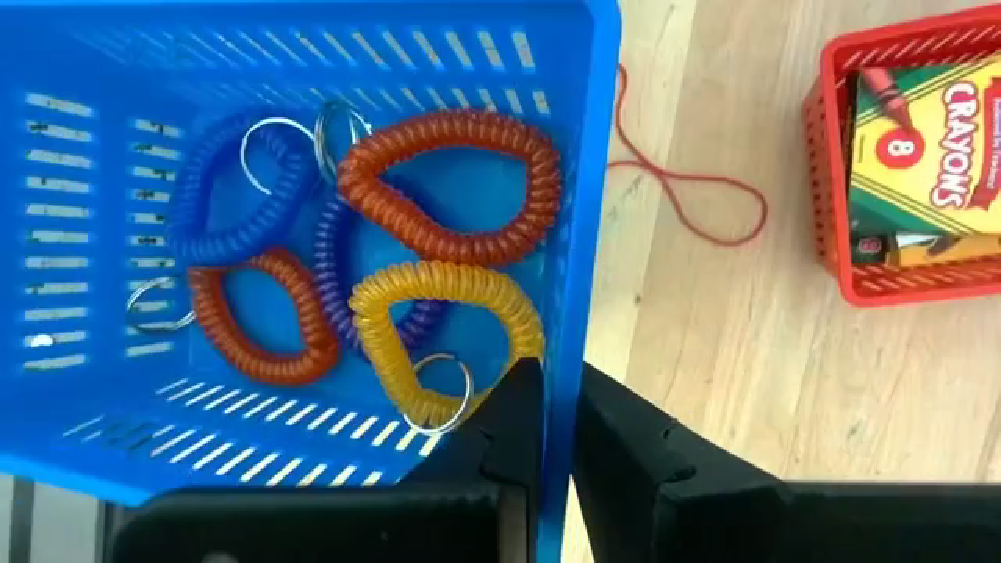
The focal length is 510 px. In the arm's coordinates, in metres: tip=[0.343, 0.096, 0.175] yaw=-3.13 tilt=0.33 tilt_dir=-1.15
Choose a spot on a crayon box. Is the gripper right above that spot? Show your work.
Crayon box: pixel (931, 149)
Spot straight below the gripper: (566, 304)
Offset right in the picture ≈ 0.152 m
Offset up in the picture ≈ 0.071 m
Picture right, in the arm's axes = (cos(yaw), sin(yaw)) = (cos(-3.13), sin(-3.13)) = (-1.000, -0.012)
Picture up, in the arm's axes = (-sin(yaw), cos(yaw)) = (0.012, -1.000)
Move = offset right × picture right + offset up × picture up = 0.152 × (-1.000, -0.012) + 0.071 × (0.012, -1.000) = (-0.151, -0.073) m
New position = tip + move = (0.343, 0.096) + (-0.151, -0.073) = (0.192, 0.023) m
Length of the move = √((-0.151)² + (-0.073)²) = 0.168 m
Lined up (within 0.02 m)? 0.168 ≥ 0.02, so no
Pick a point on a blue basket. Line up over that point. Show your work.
Blue basket: pixel (315, 94)
Spot straight below the gripper: (566, 304)
Offset right in the picture ≈ -0.098 m
Offset up in the picture ≈ 0.091 m
Picture right, in the arm's axes = (cos(yaw), sin(yaw)) = (cos(-3.13), sin(-3.13)) = (-1.000, -0.012)
Picture up, in the arm's axes = (-sin(yaw), cos(yaw)) = (0.012, -1.000)
Move = offset right × picture right + offset up × picture up = -0.098 × (-1.000, -0.012) + 0.091 × (0.012, -1.000) = (0.099, -0.090) m
New position = tip + move = (0.343, 0.096) + (0.099, -0.090) = (0.442, 0.006) m
Length of the move = √(0.099² + (-0.090)²) = 0.134 m
Lined up already (within 0.02 m)? 0.134 ≥ 0.02, so no
